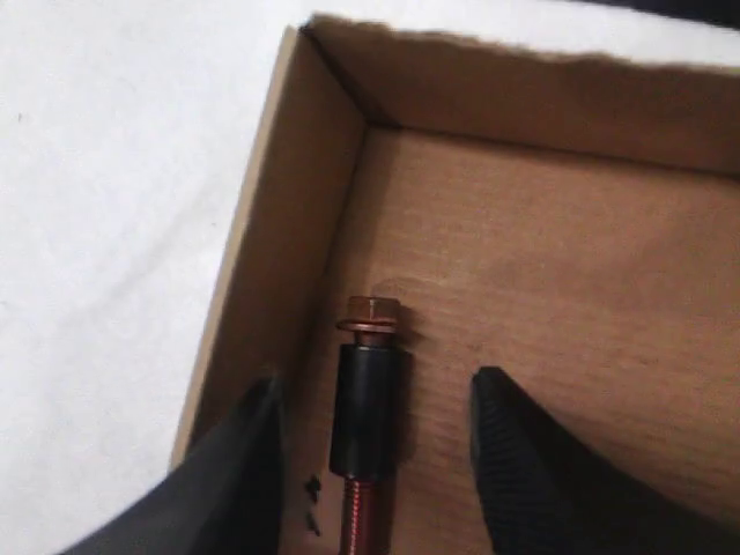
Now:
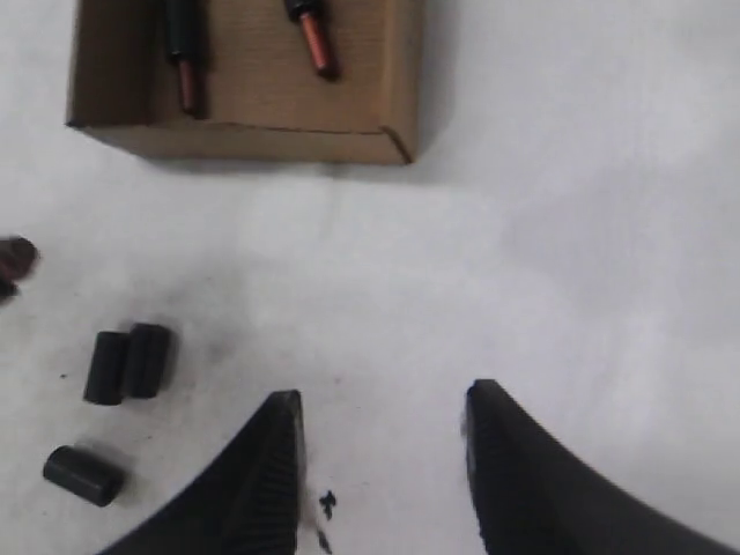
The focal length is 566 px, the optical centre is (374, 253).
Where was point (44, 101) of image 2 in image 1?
[54, 492]
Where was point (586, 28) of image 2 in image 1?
out of view
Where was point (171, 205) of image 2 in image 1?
out of view
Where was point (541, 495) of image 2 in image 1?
on the gripper
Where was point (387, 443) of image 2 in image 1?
out of view
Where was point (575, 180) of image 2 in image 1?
out of view
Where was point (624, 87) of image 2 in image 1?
out of view
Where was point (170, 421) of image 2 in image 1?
out of view
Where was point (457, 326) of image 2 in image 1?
out of view
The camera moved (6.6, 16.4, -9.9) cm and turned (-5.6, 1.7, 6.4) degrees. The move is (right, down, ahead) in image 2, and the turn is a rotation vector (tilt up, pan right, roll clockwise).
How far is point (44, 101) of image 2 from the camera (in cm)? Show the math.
Match in image 1: (54, 492)
Lens distortion: small
With the camera's turn undone = (54, 492) rotated by (5.6, -1.7, -6.4) degrees = (70, 466)
Disparity in y = 466 - 101 = 365 px
Pixels from centre = 466 - 253 = 213 px
Depth = (focal length × move down - pixels from centre × move ahead) / disparity = (566 × 16.4 - 213 × (-9.9)) / 365 = (9282.4 - (-2108.7)) / 365 = 11391.1 / 365 = 31.2 cm
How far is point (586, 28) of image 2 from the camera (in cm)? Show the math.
Match in image 1: out of view, so can't triangulate
Depth ≈ 25.4 cm
